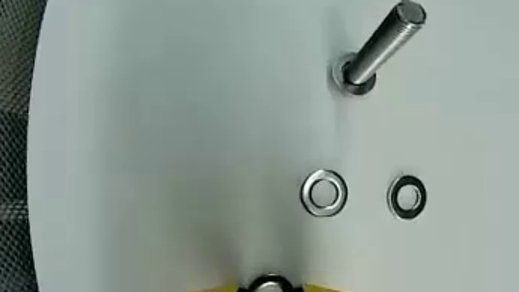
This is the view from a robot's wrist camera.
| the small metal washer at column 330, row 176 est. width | 1.9cm |
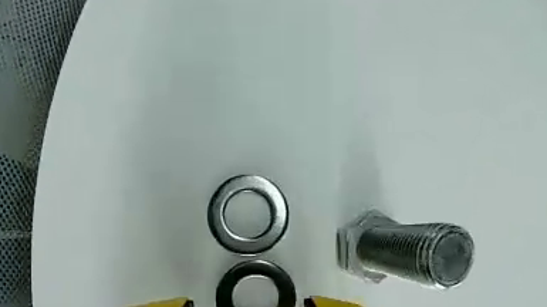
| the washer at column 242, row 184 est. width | 3.7cm |
